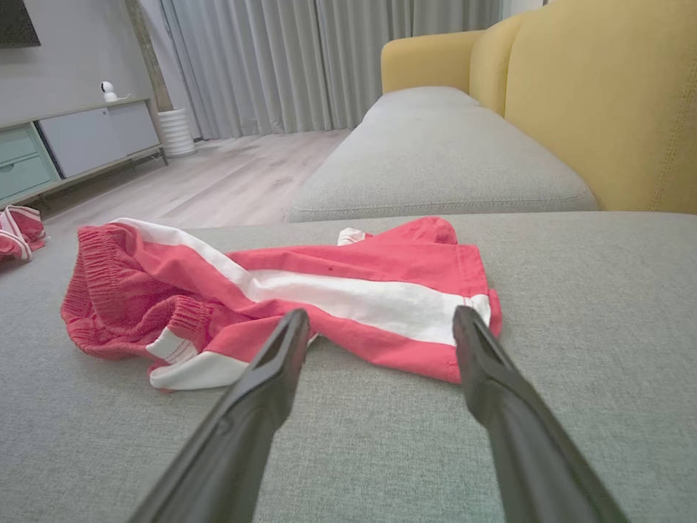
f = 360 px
Input: Can you tell if the spot at (144, 110) is closer to the camera than the spot at (200, 265)?
Output: no
Input: Of the two, the spot at (464, 184) and the spot at (193, 36), which one is farther back?
Output: the spot at (193, 36)
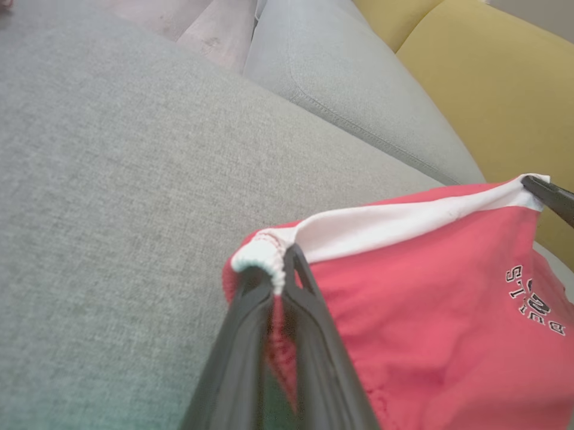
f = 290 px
Input: Can you tell if the spot at (323, 238) is closer to the camera than the spot at (348, 203)?
Output: yes
Input: Of the two, the spot at (144, 39) and the spot at (355, 232), which one is farther back?
Output: the spot at (144, 39)
